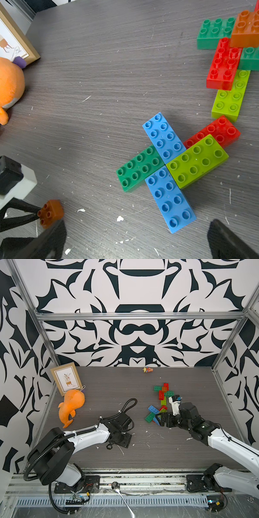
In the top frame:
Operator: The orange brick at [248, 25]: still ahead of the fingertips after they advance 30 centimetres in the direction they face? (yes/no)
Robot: No.
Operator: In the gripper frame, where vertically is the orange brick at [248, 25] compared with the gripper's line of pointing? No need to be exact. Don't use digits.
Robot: Up twelve centimetres.
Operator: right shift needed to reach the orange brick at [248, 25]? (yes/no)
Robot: Yes.
